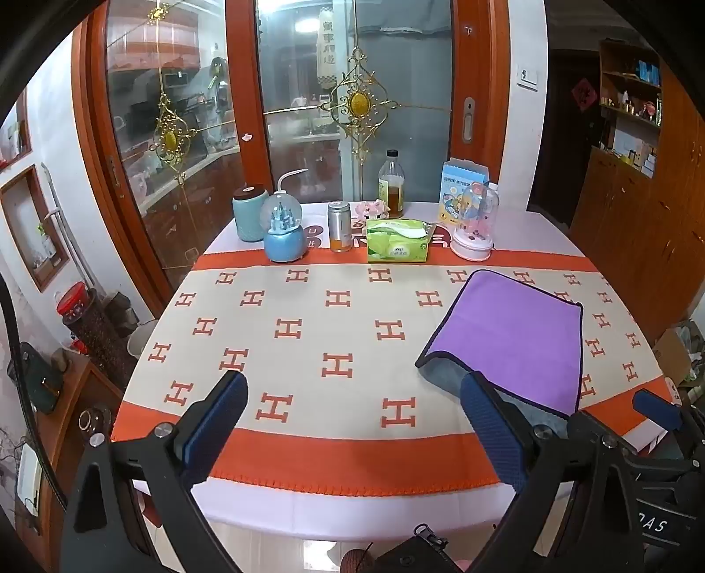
Question: Estimate the distance that separates the green tissue pack at (398, 240) and the oil bottle at (390, 185). [millimeters] A rough figure will do.
Answer: It comes to 232 mm.

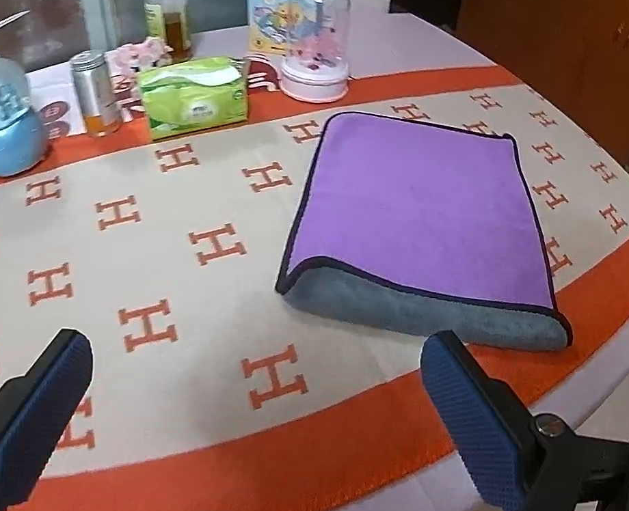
Question: Estimate the distance that separates the towel at (418, 214) and the table at (186, 453). [millimeters] A rough figure will do.
Answer: It comes to 336 mm.

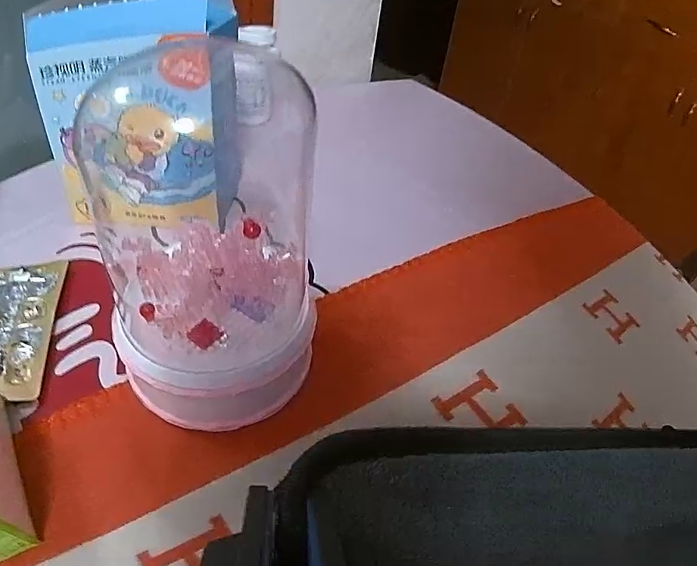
Question: Estimate the distance that separates the blister pack at (14, 325) and the spot at (415, 65). [millimeters] A rough figure will do.
Answer: It comes to 2860 mm.

